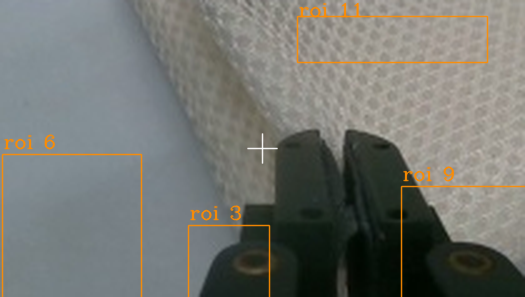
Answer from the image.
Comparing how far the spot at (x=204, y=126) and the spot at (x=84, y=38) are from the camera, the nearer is the spot at (x=204, y=126).
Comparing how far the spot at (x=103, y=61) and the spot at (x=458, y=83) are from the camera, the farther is the spot at (x=103, y=61).
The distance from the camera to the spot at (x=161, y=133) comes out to 5.7 inches.
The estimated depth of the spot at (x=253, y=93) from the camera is 4.2 inches.
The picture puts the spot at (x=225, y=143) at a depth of 4.6 inches.
